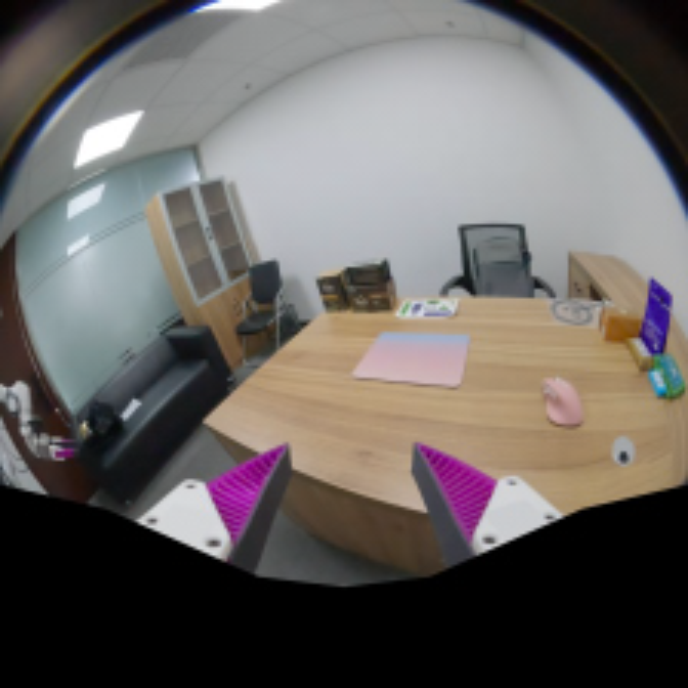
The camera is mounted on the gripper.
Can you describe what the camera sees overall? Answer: A two-fingered gripper points toward a large desk holding a pink mouse, a pink and blue mat, some boxes and a few small colorful items. A dark mesh-backed chair sits behind the desk. On the left are a black sofa, a tall cabinet with glass doors, another black chair and a frosted glass wall.
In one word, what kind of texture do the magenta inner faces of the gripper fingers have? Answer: Ridged
Order the pink mouse mat at (413,360) and the wooden table at (339,425) by distance to the camera: which is closest? Answer: the wooden table
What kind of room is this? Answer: It looks like an office with plain white walls.
